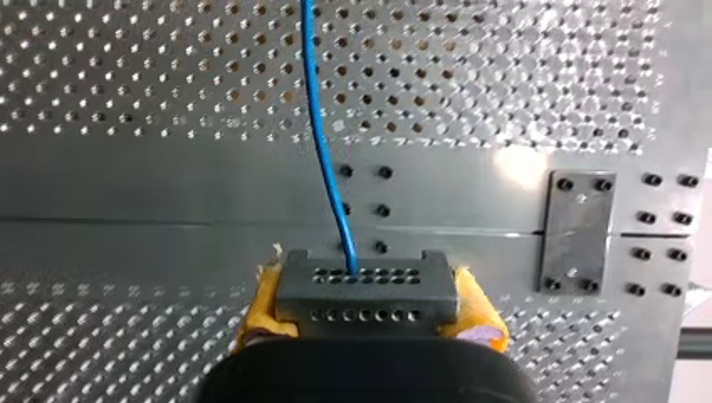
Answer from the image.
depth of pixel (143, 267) approximately 40.3cm
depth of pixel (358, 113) approximately 38.5cm
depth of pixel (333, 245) approximately 40.4cm
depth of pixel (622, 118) approximately 39.1cm
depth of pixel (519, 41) approximately 37.8cm
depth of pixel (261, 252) approximately 40.3cm
